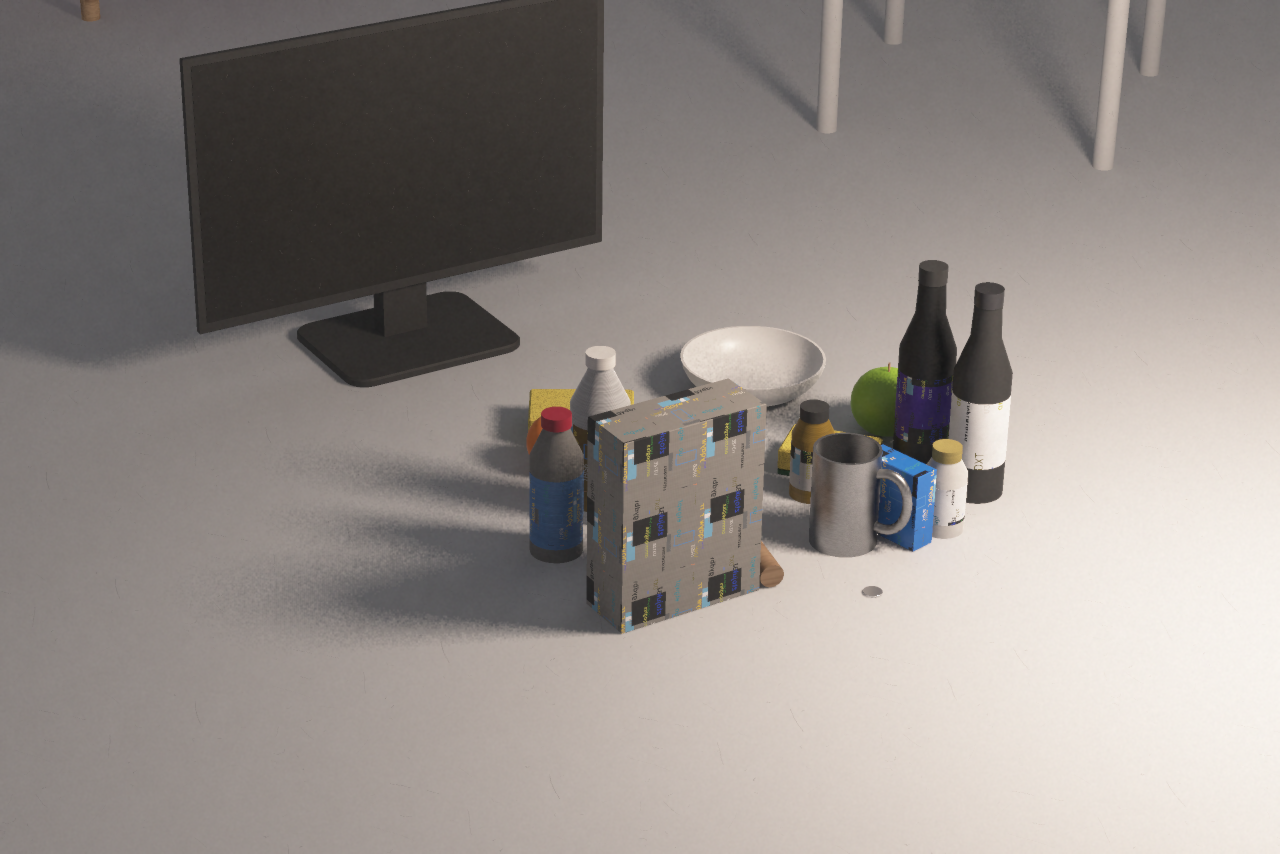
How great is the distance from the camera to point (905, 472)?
9.076 feet

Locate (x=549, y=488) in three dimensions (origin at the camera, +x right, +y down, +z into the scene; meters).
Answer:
(-0.088, 0.060, 2.727)

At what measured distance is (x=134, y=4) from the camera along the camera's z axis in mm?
4234

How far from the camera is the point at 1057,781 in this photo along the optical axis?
2443 mm

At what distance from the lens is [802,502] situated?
2.881 m

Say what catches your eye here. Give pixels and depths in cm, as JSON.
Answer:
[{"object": "mug", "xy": [850, 495], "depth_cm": 275.1}]

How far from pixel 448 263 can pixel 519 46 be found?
0.859 ft

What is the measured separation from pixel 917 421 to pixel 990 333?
0.143 meters

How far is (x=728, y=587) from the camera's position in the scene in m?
2.700

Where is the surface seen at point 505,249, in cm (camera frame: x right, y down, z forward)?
(-15.5, -20.5, 322.1)

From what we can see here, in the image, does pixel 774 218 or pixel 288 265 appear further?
pixel 774 218

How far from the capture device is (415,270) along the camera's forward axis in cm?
316.6

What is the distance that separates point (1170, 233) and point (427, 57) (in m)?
1.023

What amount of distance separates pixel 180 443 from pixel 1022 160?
4.281 ft

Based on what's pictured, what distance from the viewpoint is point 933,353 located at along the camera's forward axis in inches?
112.91

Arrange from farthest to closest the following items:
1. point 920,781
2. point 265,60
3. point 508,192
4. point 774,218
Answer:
point 774,218, point 508,192, point 265,60, point 920,781

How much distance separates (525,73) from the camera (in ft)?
10.291
